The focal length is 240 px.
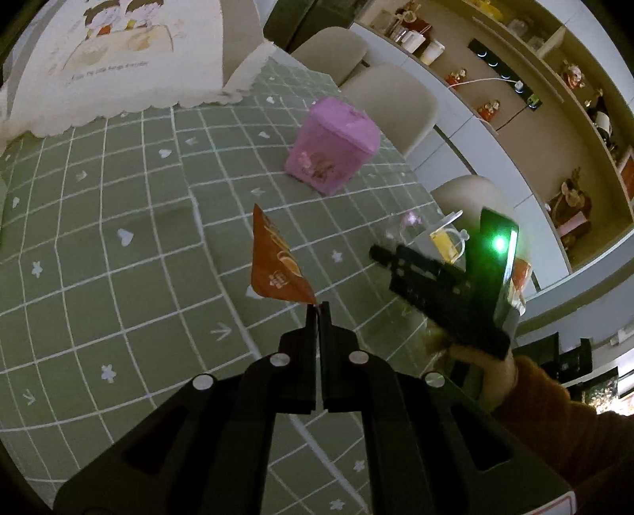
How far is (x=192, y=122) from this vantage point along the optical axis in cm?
24.6

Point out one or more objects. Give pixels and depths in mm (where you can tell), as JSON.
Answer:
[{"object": "green checked tablecloth", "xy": [119, 277], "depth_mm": 143}, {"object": "orange snack wrapper", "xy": [274, 266]}]

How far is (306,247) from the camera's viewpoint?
0.792 ft

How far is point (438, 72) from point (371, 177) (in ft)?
3.961

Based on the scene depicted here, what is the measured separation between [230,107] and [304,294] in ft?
1.016

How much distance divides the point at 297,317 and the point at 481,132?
1069 mm

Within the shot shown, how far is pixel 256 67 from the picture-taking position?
0.380 meters

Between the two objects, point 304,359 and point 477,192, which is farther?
point 477,192

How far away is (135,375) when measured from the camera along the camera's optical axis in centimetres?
12.0

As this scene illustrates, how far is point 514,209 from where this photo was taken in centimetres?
77.0

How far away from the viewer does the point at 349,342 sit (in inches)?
3.56

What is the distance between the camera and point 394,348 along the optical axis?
0.772 feet

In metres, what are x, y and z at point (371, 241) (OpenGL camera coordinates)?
(0.070, 0.014, -0.293)

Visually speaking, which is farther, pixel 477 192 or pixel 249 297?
pixel 477 192

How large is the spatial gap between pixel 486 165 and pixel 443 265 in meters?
0.892

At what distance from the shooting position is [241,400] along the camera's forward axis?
0.057m

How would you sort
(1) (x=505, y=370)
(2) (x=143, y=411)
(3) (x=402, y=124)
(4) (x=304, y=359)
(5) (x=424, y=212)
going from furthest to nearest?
(3) (x=402, y=124), (5) (x=424, y=212), (1) (x=505, y=370), (2) (x=143, y=411), (4) (x=304, y=359)

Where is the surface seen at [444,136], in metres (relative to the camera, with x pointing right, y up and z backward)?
(0.584, 0.526, -0.891)
